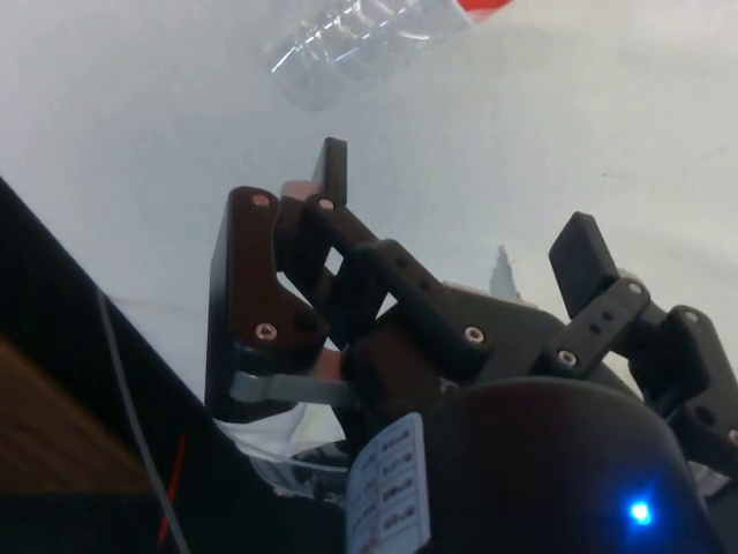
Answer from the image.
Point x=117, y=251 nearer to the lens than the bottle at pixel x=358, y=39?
no
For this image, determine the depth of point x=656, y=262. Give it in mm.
about 574 mm
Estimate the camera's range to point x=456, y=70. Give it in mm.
about 444 mm
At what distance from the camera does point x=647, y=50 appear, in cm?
about 42.5 cm
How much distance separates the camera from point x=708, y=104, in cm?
about 45.3 cm
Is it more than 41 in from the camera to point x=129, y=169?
no
